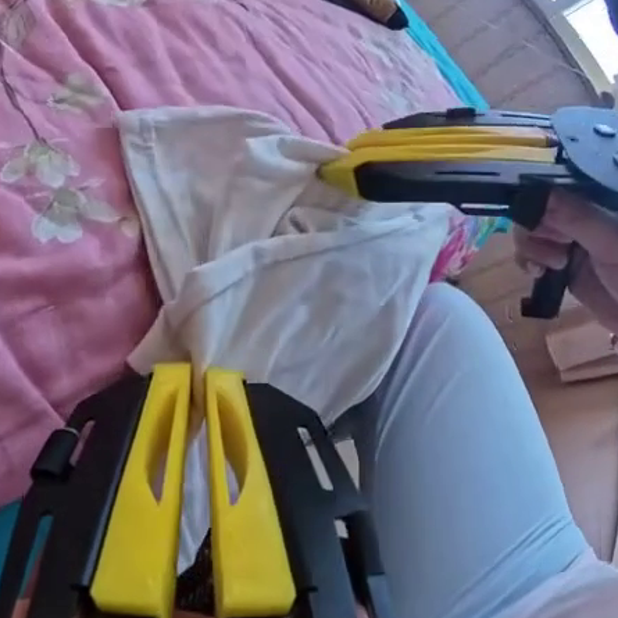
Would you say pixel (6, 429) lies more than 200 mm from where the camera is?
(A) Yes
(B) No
(B)
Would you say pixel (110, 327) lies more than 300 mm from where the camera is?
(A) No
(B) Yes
(A)
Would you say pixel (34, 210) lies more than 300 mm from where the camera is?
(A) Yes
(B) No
(B)
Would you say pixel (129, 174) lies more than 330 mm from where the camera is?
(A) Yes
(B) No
(B)
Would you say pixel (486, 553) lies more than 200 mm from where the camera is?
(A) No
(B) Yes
(B)
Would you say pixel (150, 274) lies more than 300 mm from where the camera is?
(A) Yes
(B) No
(B)
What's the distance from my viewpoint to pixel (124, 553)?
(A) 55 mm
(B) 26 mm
(A)
